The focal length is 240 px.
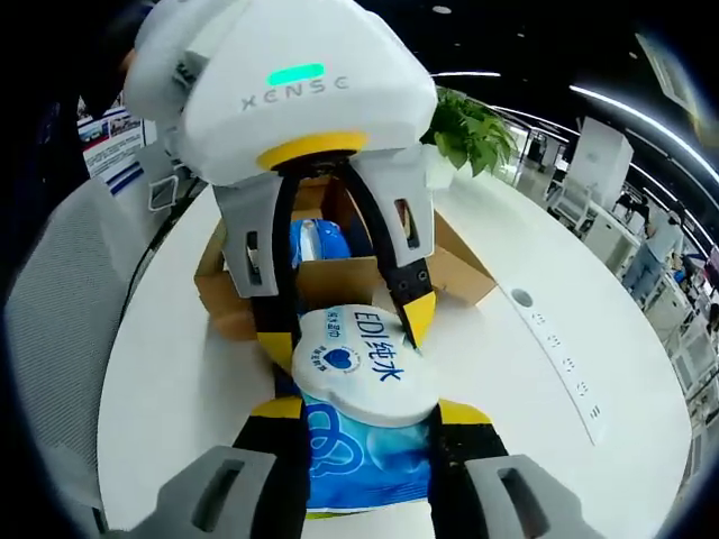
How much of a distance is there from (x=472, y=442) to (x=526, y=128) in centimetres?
679.5

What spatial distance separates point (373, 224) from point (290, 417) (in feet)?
0.301

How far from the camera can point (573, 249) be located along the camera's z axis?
51.5 centimetres

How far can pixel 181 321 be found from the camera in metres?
0.214

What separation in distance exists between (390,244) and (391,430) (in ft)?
0.277

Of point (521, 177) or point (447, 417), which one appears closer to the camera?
point (447, 417)

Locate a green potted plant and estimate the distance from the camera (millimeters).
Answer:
(472, 129), 408 millimeters

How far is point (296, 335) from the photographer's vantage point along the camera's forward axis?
0.127m

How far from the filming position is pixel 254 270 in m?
0.113

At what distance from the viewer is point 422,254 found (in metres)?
0.118

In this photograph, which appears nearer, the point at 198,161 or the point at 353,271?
the point at 198,161

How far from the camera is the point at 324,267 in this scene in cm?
17.8

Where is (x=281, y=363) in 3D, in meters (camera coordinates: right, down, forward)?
(-0.054, 0.045, 0.132)

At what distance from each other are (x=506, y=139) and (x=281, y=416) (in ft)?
2.248

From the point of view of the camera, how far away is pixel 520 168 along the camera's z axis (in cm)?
426.1

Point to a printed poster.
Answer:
(110, 144)

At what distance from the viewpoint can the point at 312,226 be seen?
26.5 centimetres

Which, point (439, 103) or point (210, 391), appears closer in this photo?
point (210, 391)

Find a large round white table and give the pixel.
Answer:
(629, 371)

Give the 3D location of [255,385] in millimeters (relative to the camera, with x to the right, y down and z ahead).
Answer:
(-104, 87, 183)
